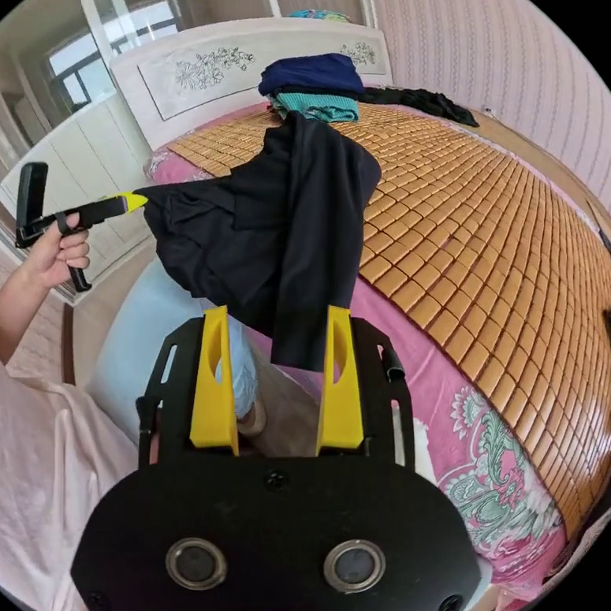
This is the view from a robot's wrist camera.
How far off is point 365,419 from whoever took this picture?
A: 10.6 centimeters
B: 6.6 centimeters
Answer: B
Taking 2.9 centimeters as the threshold, is point 181,382 beyond it from the camera?
A: No
B: Yes
Answer: B
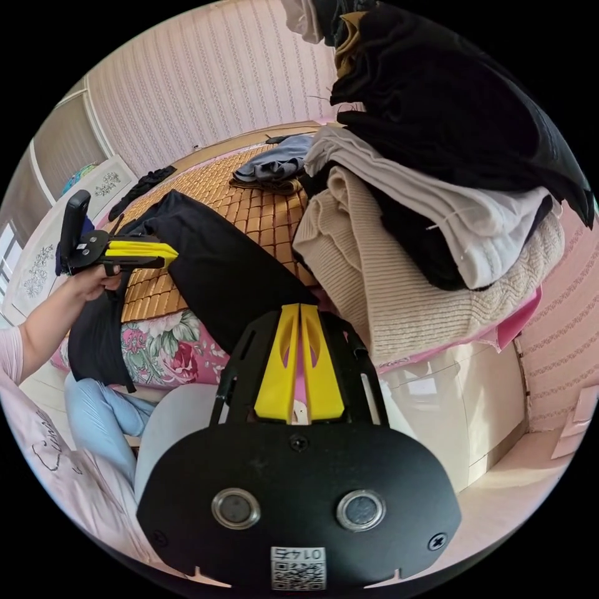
How far off is point 356,153 from whoever took this picture?
A: 16.7 centimeters
B: 8.9 centimeters
Answer: B
Taking 10 centimeters as the threshold, is point 228,392 beyond it from the camera?
A: No
B: Yes
Answer: A
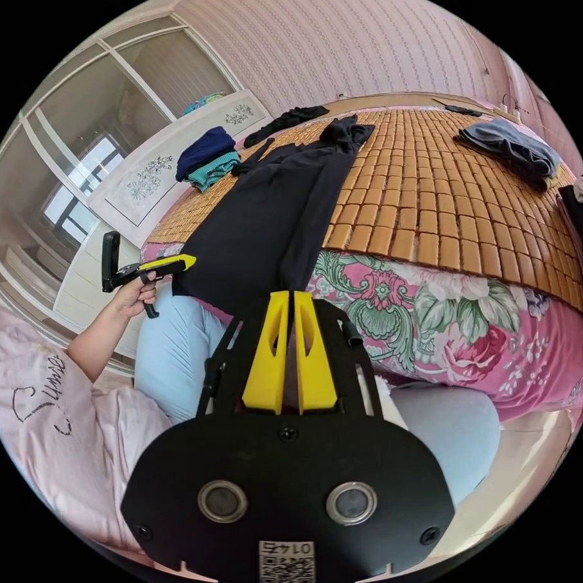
How far off is point 254,253 from whoever took this picture?
A: 39.4 centimeters
B: 23.9 centimeters
Answer: B
Taking 100 centimeters as the threshold, is point 213,150 beyond it from the camera?
A: Yes
B: No
Answer: B
